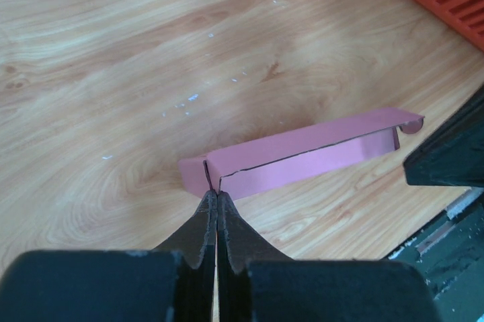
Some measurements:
Operator: If this photo were rotated a quarter turn clockwise, which part would the red basket @ (470, 16) end up in, bottom or top?
1: top
2: bottom
Robot: 2
Operator: Would a gripper starting at the left edge of the image have more or less risk of hitting the red basket @ (470, 16) than one at the right edge?
1: more
2: less
Robot: 2
